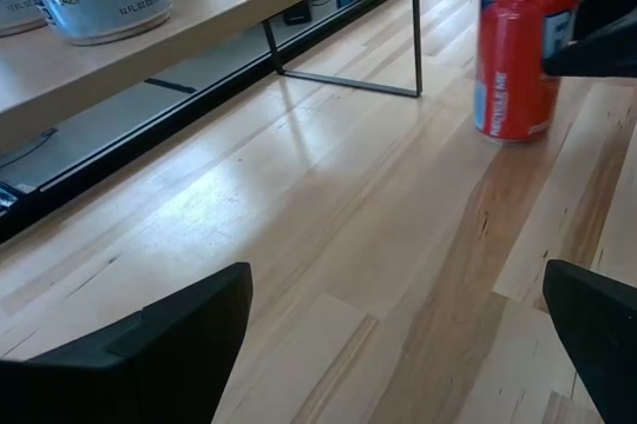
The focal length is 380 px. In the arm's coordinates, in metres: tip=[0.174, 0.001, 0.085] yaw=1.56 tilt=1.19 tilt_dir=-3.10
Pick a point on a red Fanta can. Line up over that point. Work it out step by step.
Red Fanta can: pixel (524, 25)
Where the gripper would land: (411, 418)
Error right in the image ≈ 0.098 m
Error up in the image ≈ 0.206 m
Image right, in the arm's axes = (cos(yaw), sin(yaw)) = (cos(1.56), sin(1.56)) = (0.011, 1.000)
Image up, in the arm's axes = (-sin(yaw), cos(yaw)) = (-1.000, 0.011)
Move = error right × image right + error up × image up = 0.098 × (0.011, 1.000) + 0.206 × (-1.000, 0.011) = (-0.205, 0.100) m
New position = tip + move = (0.174, 0.001) + (-0.205, 0.100) = (-0.031, 0.101) m
Length of the move = √((-0.205)² + 0.100²) = 0.228 m
Already lined up (within 0.02 m)? 0.228 ≥ 0.02, so no
